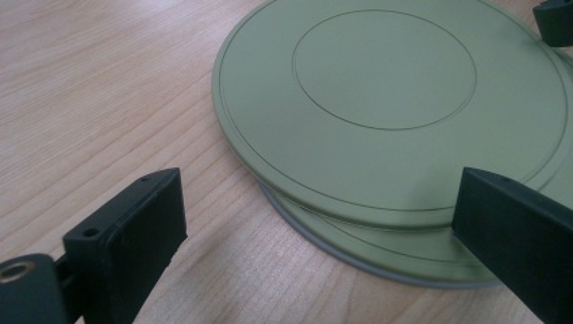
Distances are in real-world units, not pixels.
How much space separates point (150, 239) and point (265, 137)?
0.051m

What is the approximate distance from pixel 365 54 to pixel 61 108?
15.8cm

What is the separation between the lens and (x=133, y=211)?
0.064 m

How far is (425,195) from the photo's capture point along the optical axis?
3.63 inches

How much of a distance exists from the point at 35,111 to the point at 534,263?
21.5cm

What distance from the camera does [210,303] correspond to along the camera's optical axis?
4.00 inches

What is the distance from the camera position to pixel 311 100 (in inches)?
4.53

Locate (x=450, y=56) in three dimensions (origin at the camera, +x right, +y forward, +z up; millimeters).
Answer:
(72, 129, 47)

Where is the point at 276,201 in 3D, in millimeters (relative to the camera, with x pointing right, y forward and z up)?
(-4, 116, -16)

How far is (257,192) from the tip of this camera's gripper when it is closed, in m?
0.024

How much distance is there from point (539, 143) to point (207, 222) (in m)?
0.123

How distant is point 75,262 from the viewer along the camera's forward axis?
0.181 feet

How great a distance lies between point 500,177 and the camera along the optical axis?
0.077 metres

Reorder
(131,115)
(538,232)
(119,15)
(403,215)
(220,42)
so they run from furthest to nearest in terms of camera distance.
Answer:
(119,15)
(220,42)
(131,115)
(403,215)
(538,232)

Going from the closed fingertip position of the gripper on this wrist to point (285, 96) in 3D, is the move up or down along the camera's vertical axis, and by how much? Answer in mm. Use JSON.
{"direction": "up", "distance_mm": 34}

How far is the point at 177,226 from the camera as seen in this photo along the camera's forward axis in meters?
0.081

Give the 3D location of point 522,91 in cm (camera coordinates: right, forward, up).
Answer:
(9.0, 11.1, 2.7)

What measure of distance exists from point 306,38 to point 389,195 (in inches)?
3.56

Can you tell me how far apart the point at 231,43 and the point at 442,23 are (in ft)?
0.345

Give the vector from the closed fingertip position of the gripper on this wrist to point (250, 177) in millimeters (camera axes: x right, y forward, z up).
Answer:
(-25, 14, 1)

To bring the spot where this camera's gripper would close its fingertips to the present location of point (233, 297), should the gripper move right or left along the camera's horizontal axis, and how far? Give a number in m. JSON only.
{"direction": "left", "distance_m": 0.028}

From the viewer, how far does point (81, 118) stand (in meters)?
0.150

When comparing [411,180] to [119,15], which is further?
[119,15]

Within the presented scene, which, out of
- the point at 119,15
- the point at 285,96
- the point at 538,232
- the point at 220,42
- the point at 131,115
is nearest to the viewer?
the point at 538,232

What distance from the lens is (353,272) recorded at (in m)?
0.104

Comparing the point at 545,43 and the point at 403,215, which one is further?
the point at 545,43

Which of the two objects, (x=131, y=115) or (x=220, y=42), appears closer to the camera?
(x=131, y=115)
